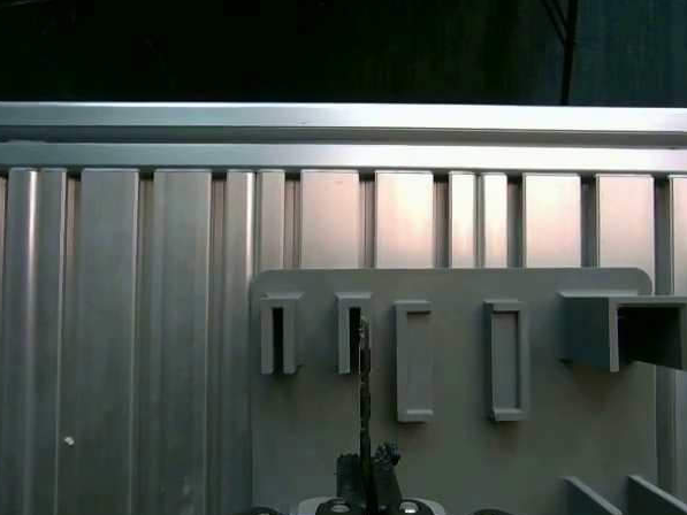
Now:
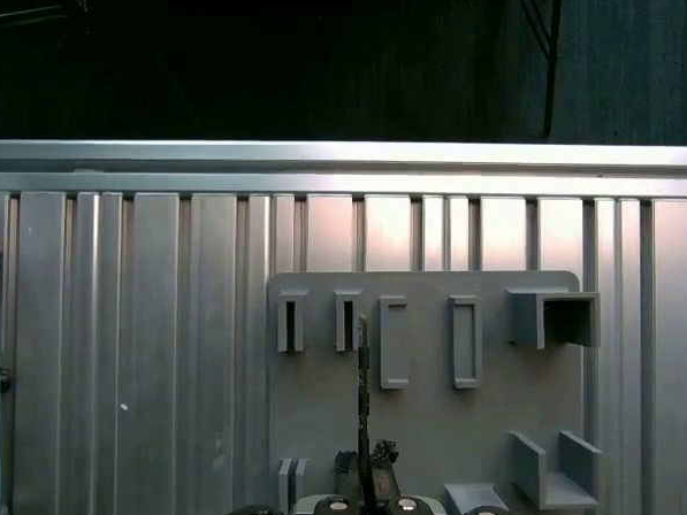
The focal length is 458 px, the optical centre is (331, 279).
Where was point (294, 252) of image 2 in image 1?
[284, 243]
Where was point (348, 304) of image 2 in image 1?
[354, 311]
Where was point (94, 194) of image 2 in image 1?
[31, 170]
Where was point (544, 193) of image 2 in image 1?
[604, 169]
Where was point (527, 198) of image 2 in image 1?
[582, 175]
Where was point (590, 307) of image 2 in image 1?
[681, 316]
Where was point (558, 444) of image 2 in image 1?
[626, 492]
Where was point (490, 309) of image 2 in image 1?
[538, 318]
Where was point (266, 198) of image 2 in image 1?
[249, 175]
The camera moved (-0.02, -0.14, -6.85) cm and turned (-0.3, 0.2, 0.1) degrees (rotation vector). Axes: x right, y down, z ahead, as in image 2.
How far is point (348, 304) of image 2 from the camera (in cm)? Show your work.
Same point in image 1: (354, 311)
Lens distortion: small
Without the rotation = (354, 311) rotated by (0.3, -0.2, -0.1) degrees = (352, 309)
Parallax in y = 309 - 304 = 5 px, too small to triangulate
Depth ≈ 29.0 cm
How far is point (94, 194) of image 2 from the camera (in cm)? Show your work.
Same point in image 1: (31, 170)
Lens distortion: small
Without the rotation = (31, 170) rotated by (0.3, -0.2, -0.1) degrees = (28, 168)
Parallax in x = 28 - 94 = -66 px
Pixels from centre = 28 - 331 = -303 px
Depth = (focal length · move right - pixels from centre · move ahead) / parallax = (458 · (-0.02) - (-303) · (-6.85)) / (-66) = (-9.16 - 2075.55) / (-66) = -2084.71 / (-66) = 31.6 cm
